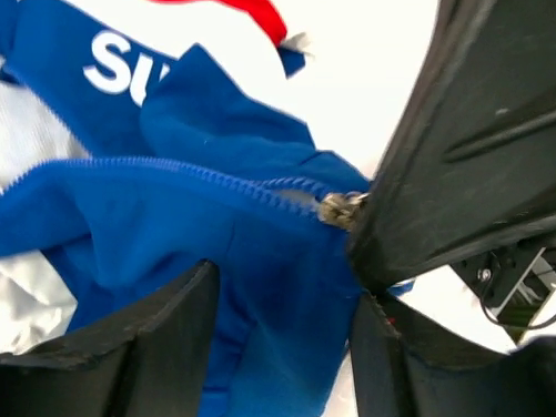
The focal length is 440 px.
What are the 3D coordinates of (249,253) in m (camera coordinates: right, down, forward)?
(-0.009, 0.014, 0.140)

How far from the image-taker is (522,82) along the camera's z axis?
101mm

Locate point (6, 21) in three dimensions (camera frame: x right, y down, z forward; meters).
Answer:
(-0.208, -0.143, 0.346)

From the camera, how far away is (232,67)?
1.179 feet

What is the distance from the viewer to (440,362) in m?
0.066

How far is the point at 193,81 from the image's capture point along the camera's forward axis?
0.339 metres

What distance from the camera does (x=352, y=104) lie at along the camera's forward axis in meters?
0.417

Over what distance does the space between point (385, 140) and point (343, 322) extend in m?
0.310

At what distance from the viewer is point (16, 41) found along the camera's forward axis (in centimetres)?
33.9

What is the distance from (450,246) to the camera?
105 mm

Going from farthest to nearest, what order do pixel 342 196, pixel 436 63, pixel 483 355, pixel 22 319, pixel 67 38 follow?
pixel 67 38, pixel 22 319, pixel 342 196, pixel 436 63, pixel 483 355

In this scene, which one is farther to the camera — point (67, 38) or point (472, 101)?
point (67, 38)

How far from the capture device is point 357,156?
0.406 meters

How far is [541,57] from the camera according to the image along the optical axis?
101 mm

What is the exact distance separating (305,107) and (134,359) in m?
0.352

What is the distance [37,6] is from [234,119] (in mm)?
172

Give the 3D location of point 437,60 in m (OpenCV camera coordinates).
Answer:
(0.037, -0.035, 0.101)

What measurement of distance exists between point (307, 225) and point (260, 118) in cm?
23.1

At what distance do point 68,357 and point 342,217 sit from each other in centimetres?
7.7

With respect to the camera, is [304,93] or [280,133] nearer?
[280,133]

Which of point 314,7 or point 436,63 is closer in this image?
point 436,63

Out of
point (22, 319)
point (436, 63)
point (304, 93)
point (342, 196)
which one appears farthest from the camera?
point (304, 93)

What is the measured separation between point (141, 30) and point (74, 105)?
0.280 feet
